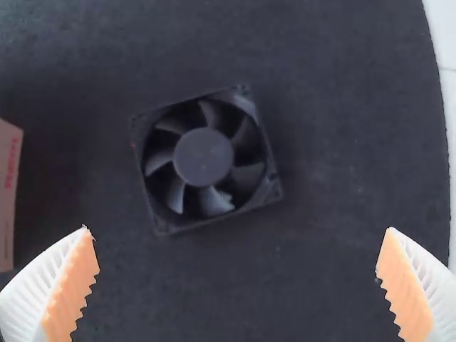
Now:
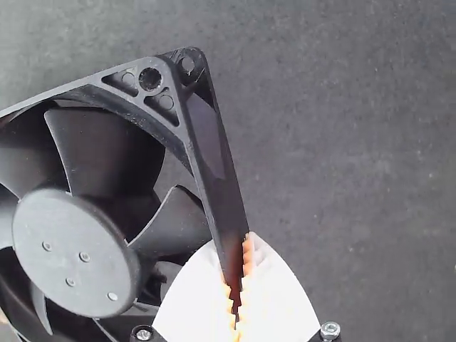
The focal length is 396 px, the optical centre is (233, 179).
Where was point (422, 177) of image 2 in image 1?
[352, 190]
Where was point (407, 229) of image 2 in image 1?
[334, 236]
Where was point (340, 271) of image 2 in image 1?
[267, 269]
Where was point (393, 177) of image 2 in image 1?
[326, 186]
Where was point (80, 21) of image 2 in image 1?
out of view
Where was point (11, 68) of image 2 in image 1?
out of view
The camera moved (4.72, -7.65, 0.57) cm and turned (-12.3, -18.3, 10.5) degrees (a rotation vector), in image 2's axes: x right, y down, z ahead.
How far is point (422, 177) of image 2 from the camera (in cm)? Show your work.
Same point in image 1: (352, 190)
Lens distortion: too large to triangulate
Depth by eye ≈ 24.9 cm
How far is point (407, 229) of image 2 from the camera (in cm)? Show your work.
Same point in image 1: (334, 236)
Lens distortion: too large to triangulate
Depth by eye ≈ 25.7 cm
